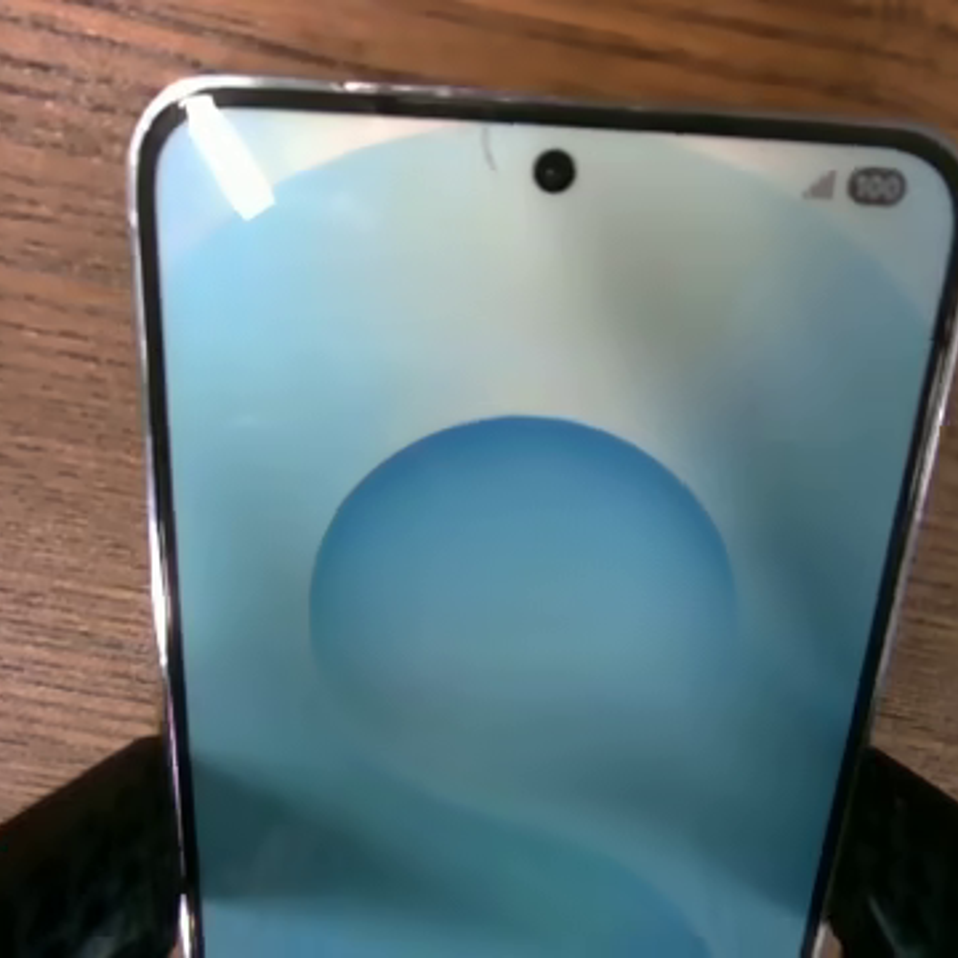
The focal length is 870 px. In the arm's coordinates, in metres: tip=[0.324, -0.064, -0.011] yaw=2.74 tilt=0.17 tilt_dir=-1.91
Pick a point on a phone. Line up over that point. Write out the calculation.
Phone: pixel (528, 533)
Where the gripper would land: (507, 787)
Error right in the picture: about 0.002 m
Error up in the picture: about 0.031 m
Picture right, in the arm's axes = (cos(yaw), sin(yaw)) = (cos(2.74), sin(2.74)) = (-0.920, 0.391)
Picture up, in the arm's axes = (-sin(yaw), cos(yaw)) = (-0.391, -0.920)
Move = error right * picture right + error up * picture up = 0.002 * (-0.920, 0.391) + 0.031 * (-0.391, -0.920) = (-0.014, -0.028) m
Goal = tip + move = (0.324, -0.064) + (-0.014, -0.028) = (0.310, -0.092) m
Distance to move = sqrt((-0.014)^2 + (-0.028)^2) = 0.031 m
Lined up before the move (within 0.02 m)? 0.031 >= 0.02, so no
